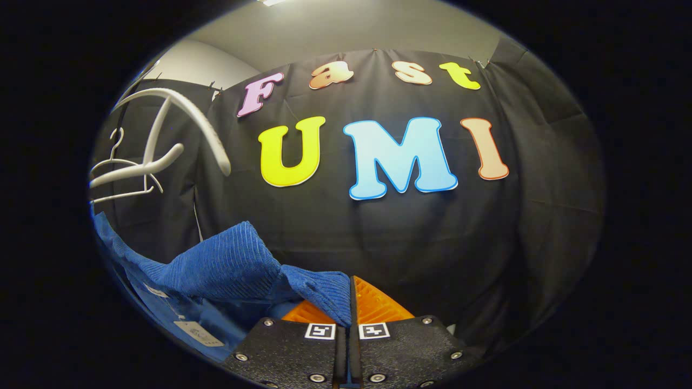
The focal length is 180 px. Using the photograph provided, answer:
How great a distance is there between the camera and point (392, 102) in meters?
0.569

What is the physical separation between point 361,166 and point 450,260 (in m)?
0.459

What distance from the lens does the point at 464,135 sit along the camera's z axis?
1.614 feet

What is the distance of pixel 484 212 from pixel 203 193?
129.0 centimetres

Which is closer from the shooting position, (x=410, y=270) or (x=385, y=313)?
(x=385, y=313)

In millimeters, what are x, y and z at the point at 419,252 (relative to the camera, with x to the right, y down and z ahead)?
(225, 188, 475)

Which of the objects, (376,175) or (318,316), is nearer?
(318,316)

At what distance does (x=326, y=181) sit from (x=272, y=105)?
0.595 metres

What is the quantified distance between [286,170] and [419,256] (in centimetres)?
58.5

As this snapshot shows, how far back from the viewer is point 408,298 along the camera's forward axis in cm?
46.6

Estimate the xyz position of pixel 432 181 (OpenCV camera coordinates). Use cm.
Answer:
(26.8, -5.9, 49.2)

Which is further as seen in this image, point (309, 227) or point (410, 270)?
point (309, 227)

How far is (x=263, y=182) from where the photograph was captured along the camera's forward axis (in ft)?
2.124

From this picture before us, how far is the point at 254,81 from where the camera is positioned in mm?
753

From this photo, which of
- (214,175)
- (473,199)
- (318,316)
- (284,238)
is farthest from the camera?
(214,175)

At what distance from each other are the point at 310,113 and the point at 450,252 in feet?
2.653

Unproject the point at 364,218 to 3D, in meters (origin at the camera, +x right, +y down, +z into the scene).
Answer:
(0.056, 0.067, 0.523)

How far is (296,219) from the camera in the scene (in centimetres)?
58.0

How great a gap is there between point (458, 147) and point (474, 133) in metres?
0.122

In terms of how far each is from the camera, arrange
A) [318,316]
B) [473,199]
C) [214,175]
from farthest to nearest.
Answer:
[214,175] > [473,199] > [318,316]

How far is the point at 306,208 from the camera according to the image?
577 mm

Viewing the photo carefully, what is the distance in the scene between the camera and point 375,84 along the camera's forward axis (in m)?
0.599

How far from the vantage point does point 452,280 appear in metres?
0.456
